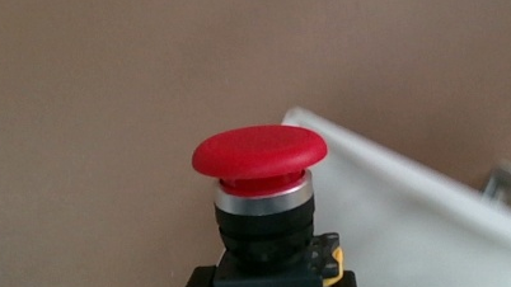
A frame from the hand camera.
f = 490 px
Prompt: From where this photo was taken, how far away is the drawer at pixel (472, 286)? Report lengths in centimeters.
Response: 28.1

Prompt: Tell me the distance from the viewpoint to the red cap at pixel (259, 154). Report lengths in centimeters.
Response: 13.8

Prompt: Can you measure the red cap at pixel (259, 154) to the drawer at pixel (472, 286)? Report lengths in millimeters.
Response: 198

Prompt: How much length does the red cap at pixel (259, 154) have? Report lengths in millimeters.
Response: 38

